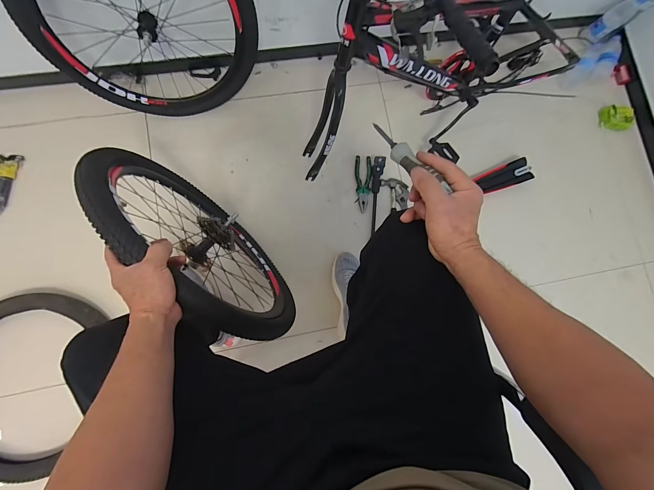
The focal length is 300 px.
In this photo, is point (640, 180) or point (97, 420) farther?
point (640, 180)

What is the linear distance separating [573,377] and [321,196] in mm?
793

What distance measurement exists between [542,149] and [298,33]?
960 mm

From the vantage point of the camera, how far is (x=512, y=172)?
40.67 inches

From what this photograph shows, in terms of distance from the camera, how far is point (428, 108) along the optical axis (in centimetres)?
103.9

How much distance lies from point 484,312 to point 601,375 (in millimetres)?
107

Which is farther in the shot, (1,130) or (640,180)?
(640,180)

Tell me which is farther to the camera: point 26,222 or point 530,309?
point 26,222

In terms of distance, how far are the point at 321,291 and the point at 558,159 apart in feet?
3.21

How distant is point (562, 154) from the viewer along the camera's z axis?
1.08 meters

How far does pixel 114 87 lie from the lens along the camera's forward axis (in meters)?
0.82

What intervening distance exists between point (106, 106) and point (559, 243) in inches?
64.30

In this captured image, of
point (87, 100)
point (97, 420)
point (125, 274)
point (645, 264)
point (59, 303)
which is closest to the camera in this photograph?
point (97, 420)

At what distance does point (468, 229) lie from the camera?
361 mm

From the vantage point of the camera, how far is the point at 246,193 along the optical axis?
95.0cm

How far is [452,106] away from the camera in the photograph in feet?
3.36

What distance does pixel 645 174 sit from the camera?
1.03 m

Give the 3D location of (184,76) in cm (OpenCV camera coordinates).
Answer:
(-41.7, -49.0, 86.1)

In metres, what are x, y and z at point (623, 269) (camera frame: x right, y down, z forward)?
(1.011, 0.083, 1.037)

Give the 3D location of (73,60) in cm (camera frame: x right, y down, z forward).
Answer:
(-63.4, -46.2, 73.5)

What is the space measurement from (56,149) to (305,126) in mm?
769

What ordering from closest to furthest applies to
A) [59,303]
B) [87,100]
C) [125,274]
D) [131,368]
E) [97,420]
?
[97,420] → [131,368] → [125,274] → [59,303] → [87,100]

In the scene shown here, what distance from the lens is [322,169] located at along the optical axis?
98.3 cm
